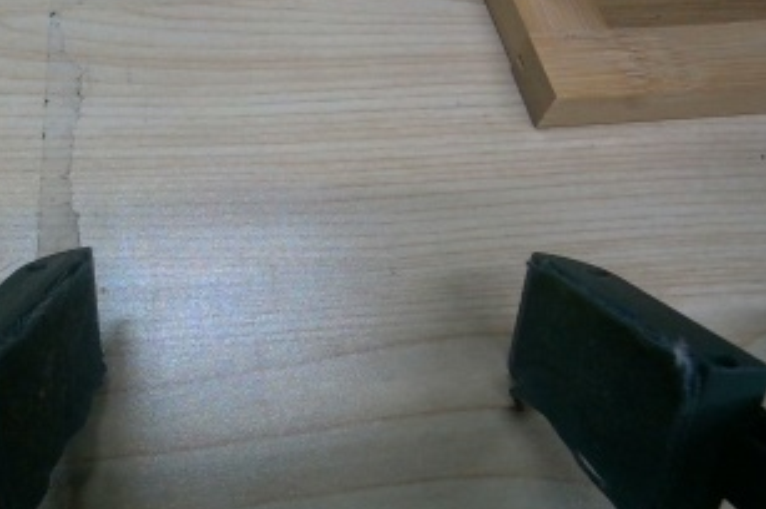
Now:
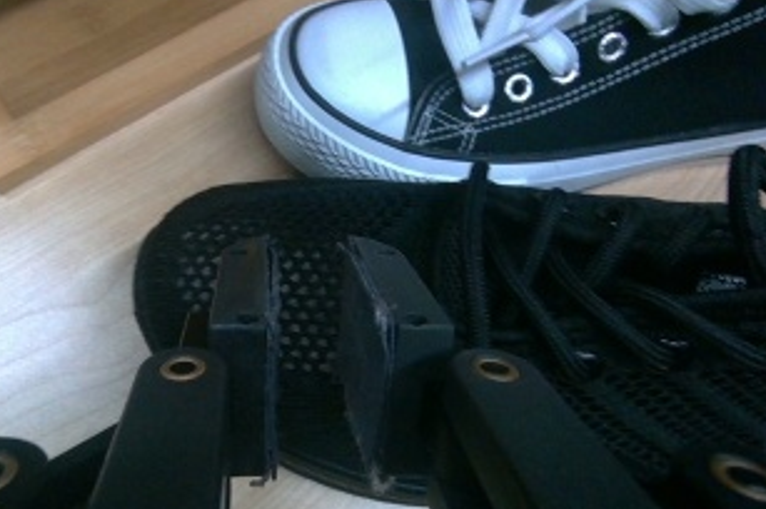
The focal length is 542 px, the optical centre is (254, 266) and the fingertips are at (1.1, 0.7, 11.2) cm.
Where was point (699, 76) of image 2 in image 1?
out of view
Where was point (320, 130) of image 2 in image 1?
out of view
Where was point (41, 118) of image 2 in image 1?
[658, 41]
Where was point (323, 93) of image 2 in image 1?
out of view
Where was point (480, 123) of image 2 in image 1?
out of view
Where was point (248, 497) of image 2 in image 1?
out of view
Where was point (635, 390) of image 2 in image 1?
out of view
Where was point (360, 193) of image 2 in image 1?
out of view
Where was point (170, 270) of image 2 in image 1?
out of view
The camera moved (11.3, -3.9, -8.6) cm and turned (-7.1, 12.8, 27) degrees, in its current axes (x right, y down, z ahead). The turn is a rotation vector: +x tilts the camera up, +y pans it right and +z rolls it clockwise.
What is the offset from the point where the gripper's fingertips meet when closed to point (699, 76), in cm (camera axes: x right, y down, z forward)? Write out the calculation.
Match in image 1: out of view, so can't triangulate
Estimated depth ~ 18.6 cm
Right of the camera ~ 15.5 cm
Down from the camera ~ -6.6 cm
From the fingertips = (right, down, depth) - fingertips = (15.5, -6.6, 18.6) - (1.1, 0.7, 11.2) = (14.4, -7.3, 7.4) cm
Is that point where the fingertips would close? no
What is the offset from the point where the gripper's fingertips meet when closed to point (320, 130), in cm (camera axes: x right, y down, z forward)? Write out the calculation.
Match in image 1: out of view, so can't triangulate
Estimated depth ~ 18.6 cm
Right of the camera = (x - centre x) * depth / focal length = (320 - 254) * 18.6 / 542 = 2.3 cm
Down from the camera = (y - centre y) * depth / focal length = (130 - 266) * 18.6 / 542 = -4.7 cm
From the fingertips = (right, down, depth) - fingertips = (2.3, -4.7, 18.6) - (1.1, 0.7, 11.2) = (1.2, -5.4, 7.4) cm
Is that point where the fingertips would close? no
